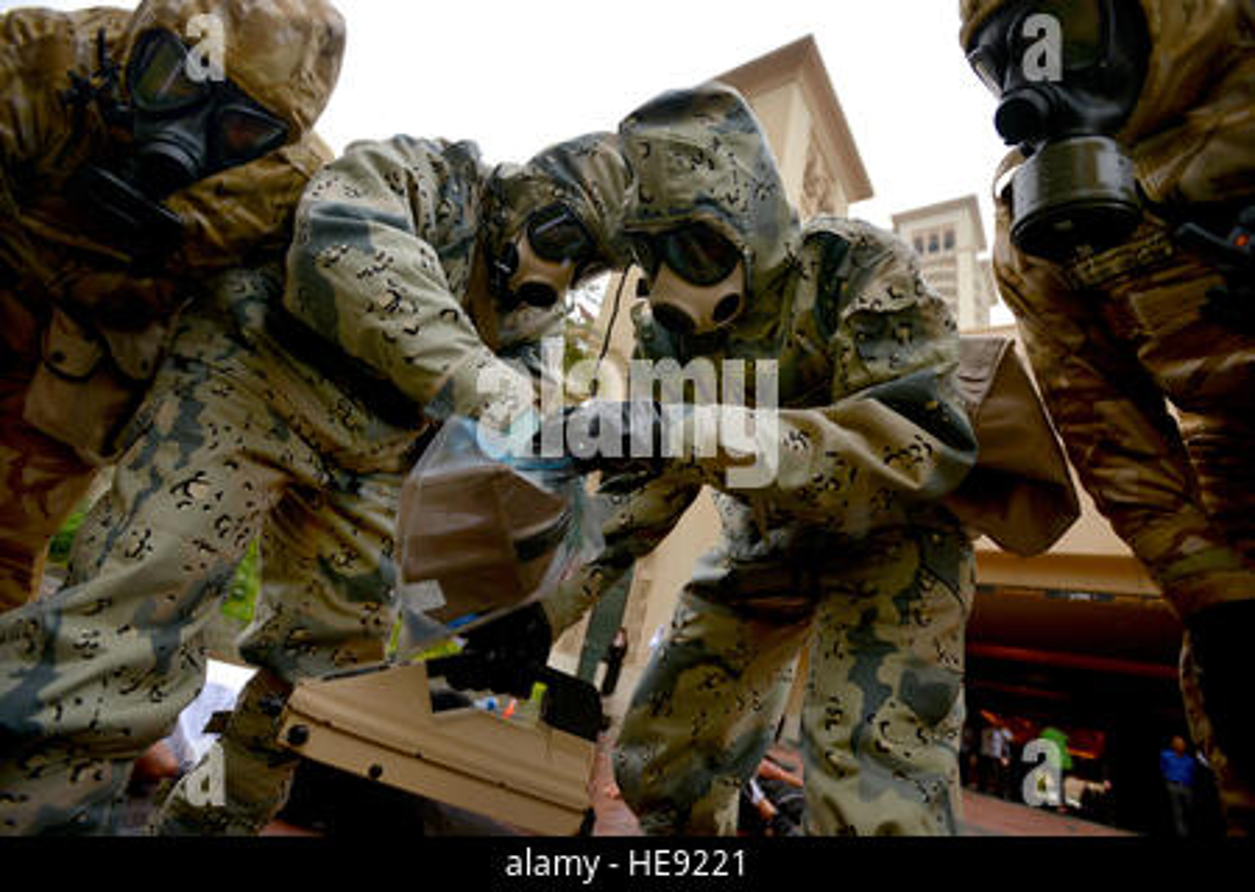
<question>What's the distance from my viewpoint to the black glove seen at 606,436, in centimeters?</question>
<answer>Its depth is about 99.0 centimeters.</answer>
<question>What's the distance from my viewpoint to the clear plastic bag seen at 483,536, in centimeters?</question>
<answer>Its depth is about 92.3 centimeters.</answer>
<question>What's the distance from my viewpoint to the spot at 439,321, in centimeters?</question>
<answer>Its depth is about 111.2 centimeters.</answer>
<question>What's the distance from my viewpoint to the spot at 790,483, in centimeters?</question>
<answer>Its depth is about 105.4 centimeters.</answer>
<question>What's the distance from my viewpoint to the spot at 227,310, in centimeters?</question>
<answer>Its depth is about 131.4 centimeters.</answer>
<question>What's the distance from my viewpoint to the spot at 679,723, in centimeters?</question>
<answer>Its depth is about 144.7 centimeters.</answer>
